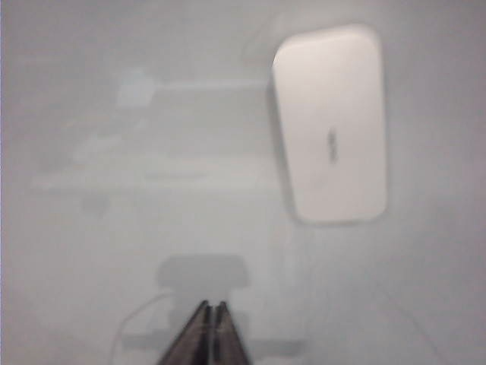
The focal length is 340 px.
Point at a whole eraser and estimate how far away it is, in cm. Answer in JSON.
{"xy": [331, 125], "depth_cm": 22.9}
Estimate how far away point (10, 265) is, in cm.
33.3
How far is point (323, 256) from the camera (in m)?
0.291
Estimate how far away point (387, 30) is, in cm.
21.8
